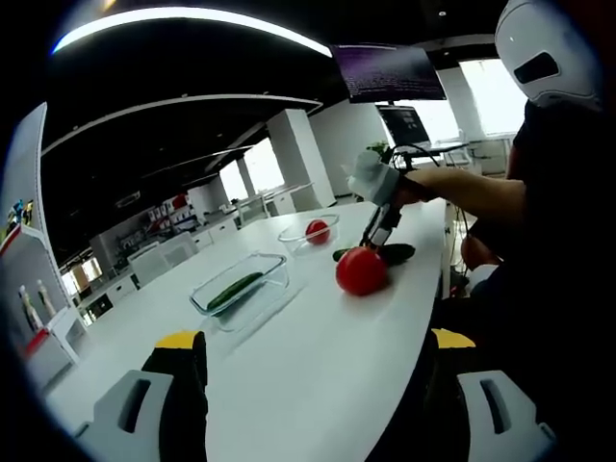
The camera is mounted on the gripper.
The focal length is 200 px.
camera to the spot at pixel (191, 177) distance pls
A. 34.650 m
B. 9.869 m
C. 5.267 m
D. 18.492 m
C
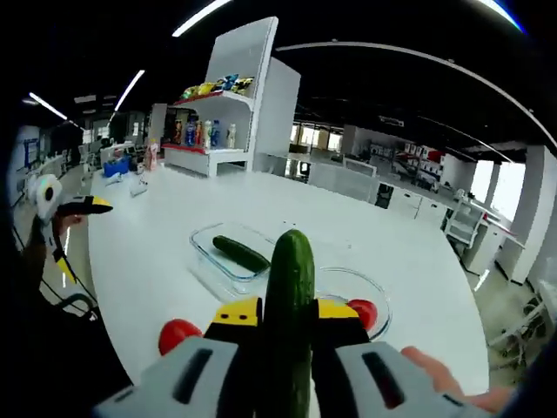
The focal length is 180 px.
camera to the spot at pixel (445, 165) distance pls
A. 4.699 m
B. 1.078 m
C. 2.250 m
A
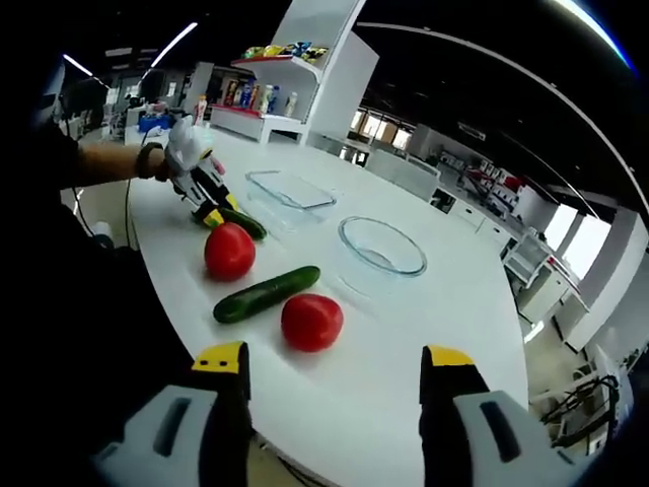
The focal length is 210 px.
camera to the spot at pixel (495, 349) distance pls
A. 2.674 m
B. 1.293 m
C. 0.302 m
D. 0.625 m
C
